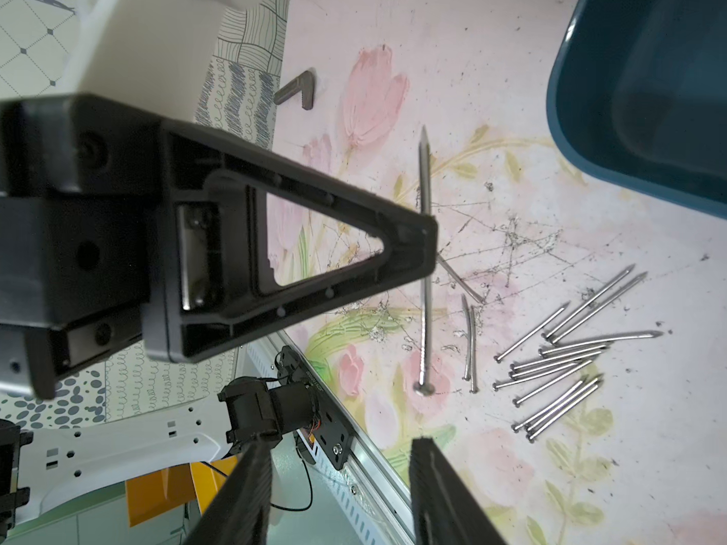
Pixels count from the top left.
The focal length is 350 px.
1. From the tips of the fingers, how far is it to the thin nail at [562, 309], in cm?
23.3 cm
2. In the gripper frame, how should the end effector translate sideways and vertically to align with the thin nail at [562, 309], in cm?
right: 16.6 cm, then down: 5.6 cm
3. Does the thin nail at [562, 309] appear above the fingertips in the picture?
yes
